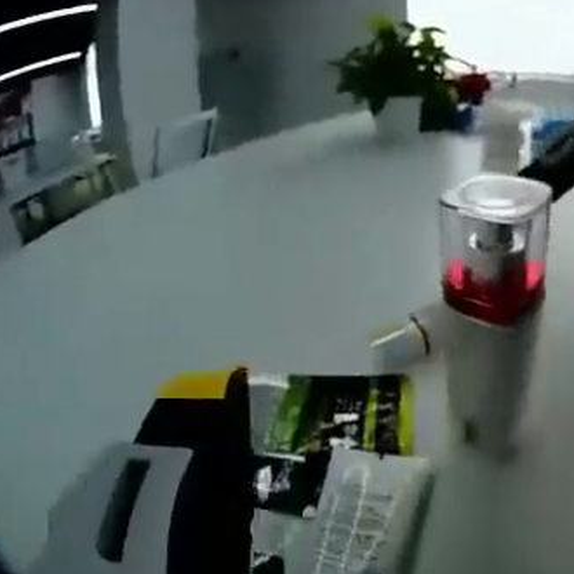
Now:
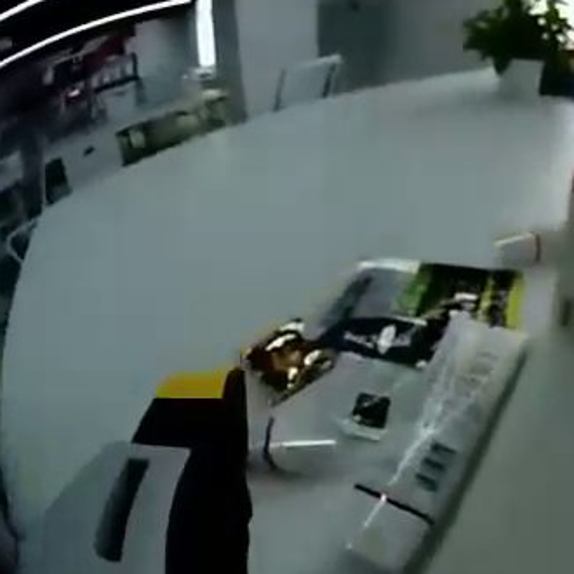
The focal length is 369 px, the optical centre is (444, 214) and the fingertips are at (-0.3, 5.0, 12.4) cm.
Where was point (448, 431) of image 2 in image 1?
out of view
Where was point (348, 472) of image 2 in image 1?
out of view
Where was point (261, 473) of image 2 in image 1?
out of view
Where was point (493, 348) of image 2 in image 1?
[385, 486]
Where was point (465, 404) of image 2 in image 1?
[359, 569]
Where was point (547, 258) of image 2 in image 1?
[436, 350]
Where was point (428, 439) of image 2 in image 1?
out of view
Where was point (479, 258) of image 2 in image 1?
[357, 363]
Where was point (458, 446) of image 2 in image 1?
out of view
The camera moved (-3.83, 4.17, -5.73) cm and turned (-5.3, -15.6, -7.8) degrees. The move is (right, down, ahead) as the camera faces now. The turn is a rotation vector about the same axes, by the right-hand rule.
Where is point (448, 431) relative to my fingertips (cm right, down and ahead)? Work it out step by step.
In image 1: out of view, so can't triangulate
Estimated depth ≈ 16.8 cm
Right of the camera ≈ 0.2 cm
Down from the camera ≈ 11.3 cm
Offset = (right, down, depth) − fingertips = (0.2, 11.3, 16.8) − (-0.3, 5.0, 12.4) = (0.5, 6.3, 4.4) cm
Would the fingertips close on that exact spot? no
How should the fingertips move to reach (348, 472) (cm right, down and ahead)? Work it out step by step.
In image 1: out of view, so can't triangulate
Estimated depth ≈ 15.0 cm
Right of the camera ≈ -4.9 cm
Down from the camera ≈ 13.2 cm
Offset = (right, down, depth) − fingertips = (-4.9, 13.2, 15.0) − (-0.3, 5.0, 12.4) = (-4.6, 8.2, 2.6) cm
Would the fingertips close on that exact spot? no
